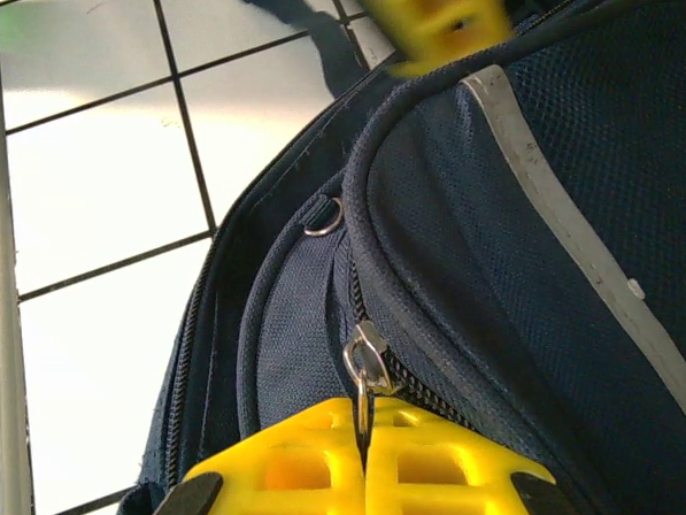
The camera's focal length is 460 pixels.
### Tell me the distance between the surface at [402, 36] and the surface at [156, 373]. Answer in cm.
16.8 cm

### How far back is the surface at [193, 20] relative to the surface at [156, 373], as seen by the camera? Answer in cm.
6.6 cm

### How much is the distance from the surface at [279, 78] to the surface at [193, 20]? Answer in cm.
7.1 cm

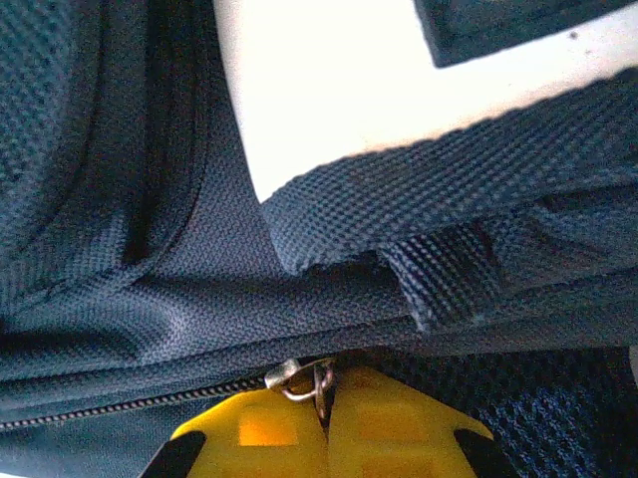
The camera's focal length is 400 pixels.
### Tell me the distance between the surface at [348, 337] and the surface at [350, 426]. Answer in cm.
2.6 cm

### How far back is the surface at [264, 322] relative to the surface at [226, 425], as seen by the camera? Answer in cm.
2.3 cm

### How much is the distance from the surface at [264, 322] to the surface at [315, 373]? Answer in cm.
1.6 cm

